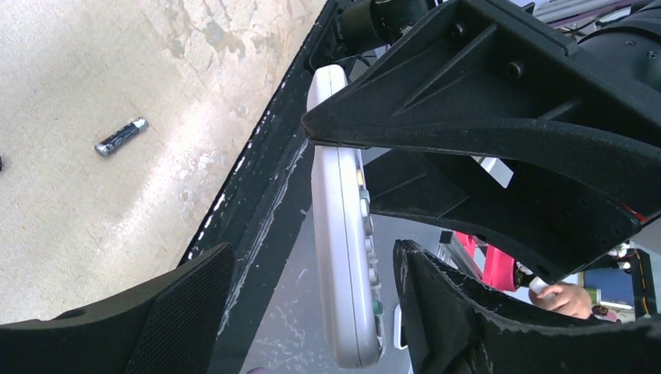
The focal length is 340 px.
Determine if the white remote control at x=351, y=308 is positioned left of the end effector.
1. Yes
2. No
2
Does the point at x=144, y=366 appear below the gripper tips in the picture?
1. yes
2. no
1
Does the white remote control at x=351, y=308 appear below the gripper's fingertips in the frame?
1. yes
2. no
1
